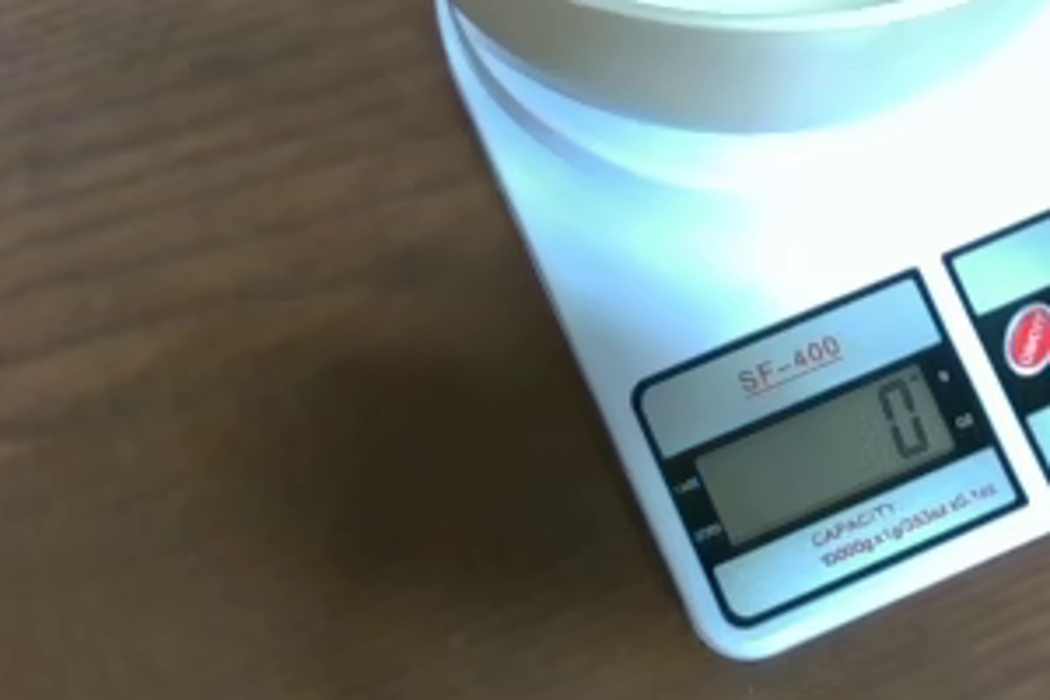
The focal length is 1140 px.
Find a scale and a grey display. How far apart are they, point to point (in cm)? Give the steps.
Scale: at (936, 313), depth ≈ 24.1 cm
Grey display: at (873, 432), depth ≈ 23.7 cm
Gap across the image ≈ 2.9 cm
Depth gap = 24.1 - 23.7 = 0.4 cm
Total distance = √(gap across the image² + depth gap²) = √(2.9² + 0.4²) = 2.9 cm
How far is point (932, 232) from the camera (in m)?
0.244
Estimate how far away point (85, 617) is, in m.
0.250
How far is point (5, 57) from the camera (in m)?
0.286
